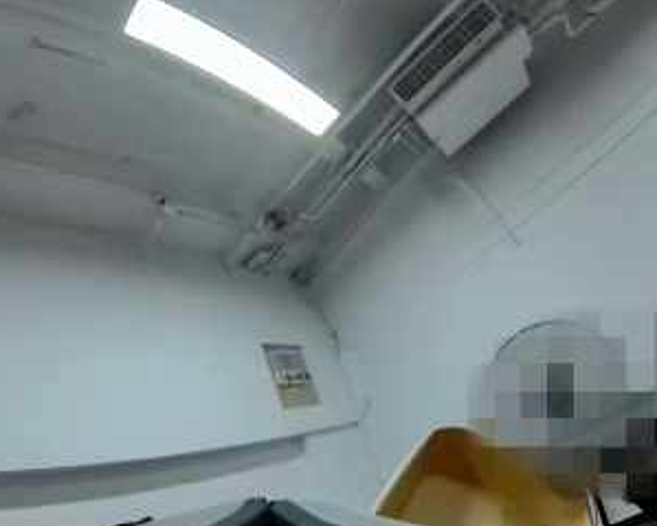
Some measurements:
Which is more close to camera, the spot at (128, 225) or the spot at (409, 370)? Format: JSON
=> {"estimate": "spot at (128, 225)"}
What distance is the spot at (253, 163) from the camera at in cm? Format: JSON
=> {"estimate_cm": 266}
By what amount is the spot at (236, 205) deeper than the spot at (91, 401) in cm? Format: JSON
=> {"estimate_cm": 152}
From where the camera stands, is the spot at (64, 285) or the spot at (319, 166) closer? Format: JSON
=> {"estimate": "spot at (64, 285)"}
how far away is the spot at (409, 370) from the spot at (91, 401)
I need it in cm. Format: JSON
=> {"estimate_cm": 244}
